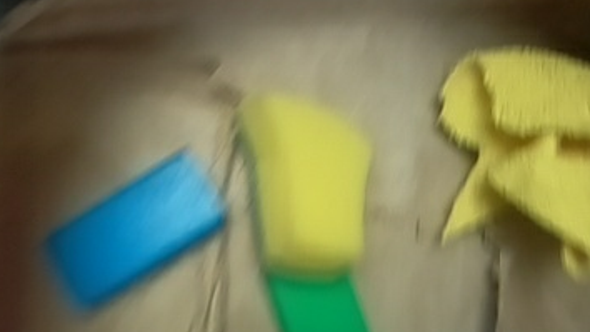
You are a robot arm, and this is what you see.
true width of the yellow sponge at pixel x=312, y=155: 35 mm.
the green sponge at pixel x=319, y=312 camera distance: 190 mm.
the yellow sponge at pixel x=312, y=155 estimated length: 57 mm.
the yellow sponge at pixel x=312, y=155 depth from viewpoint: 173 mm.
